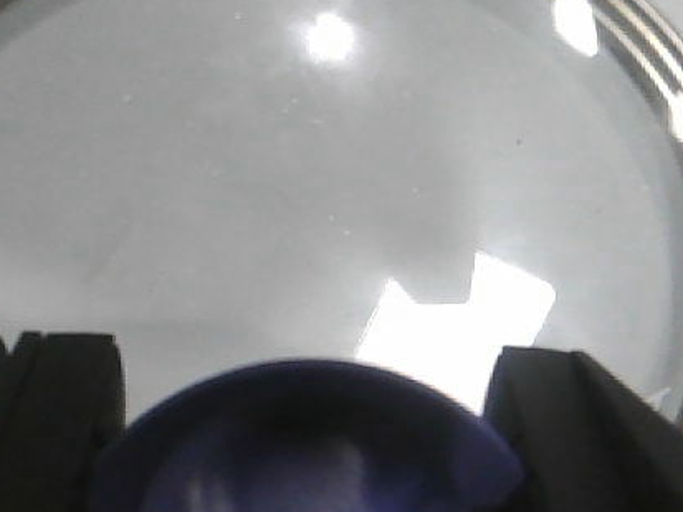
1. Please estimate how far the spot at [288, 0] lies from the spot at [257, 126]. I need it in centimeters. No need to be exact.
2 cm.
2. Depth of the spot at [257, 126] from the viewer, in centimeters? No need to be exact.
14 cm.
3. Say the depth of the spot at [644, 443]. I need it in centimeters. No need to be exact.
9 cm.
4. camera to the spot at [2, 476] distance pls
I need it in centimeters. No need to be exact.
8 cm.
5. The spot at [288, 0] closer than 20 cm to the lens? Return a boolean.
True
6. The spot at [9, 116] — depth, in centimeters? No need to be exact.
13 cm.
